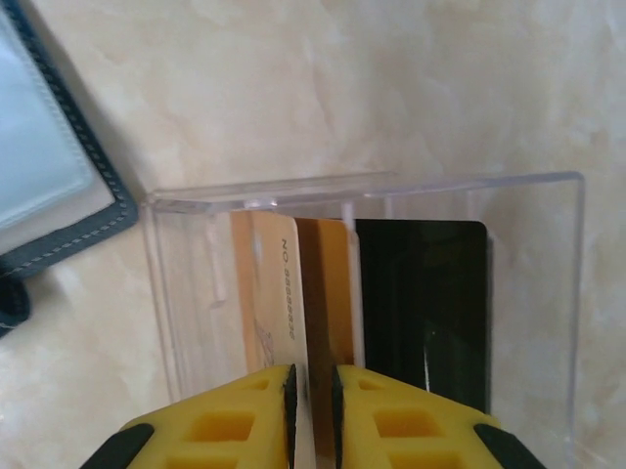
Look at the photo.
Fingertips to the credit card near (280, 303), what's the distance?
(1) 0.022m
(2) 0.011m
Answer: (1)
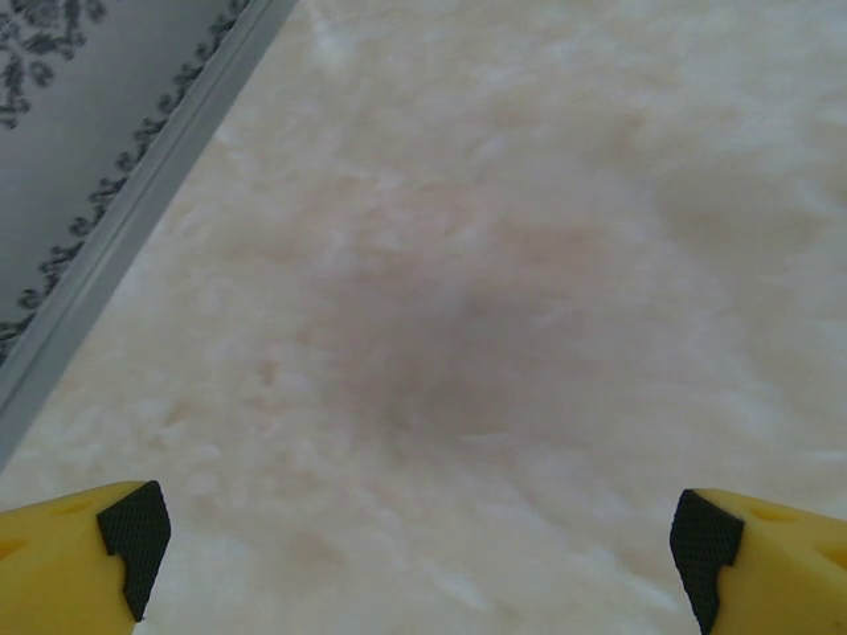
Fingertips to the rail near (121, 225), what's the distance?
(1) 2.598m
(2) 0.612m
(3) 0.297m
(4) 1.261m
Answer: (3)
